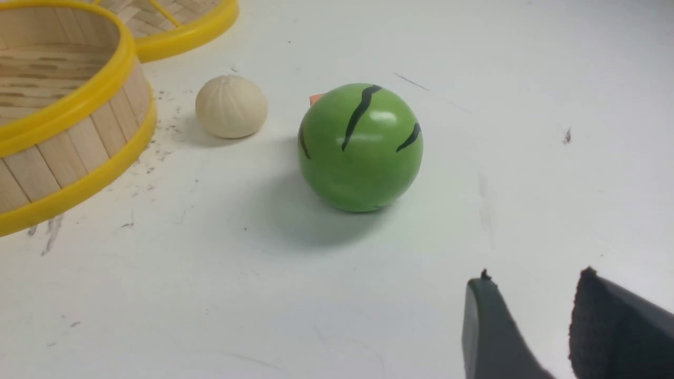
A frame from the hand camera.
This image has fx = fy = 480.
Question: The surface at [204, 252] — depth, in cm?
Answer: It's about 28.4cm away.

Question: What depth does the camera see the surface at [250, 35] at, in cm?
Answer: Roughly 49.9cm.

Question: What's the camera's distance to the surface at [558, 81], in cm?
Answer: It's about 40.8cm away.

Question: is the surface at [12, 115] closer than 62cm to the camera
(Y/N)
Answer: Y

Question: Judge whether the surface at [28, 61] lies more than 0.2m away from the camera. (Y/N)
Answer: Y

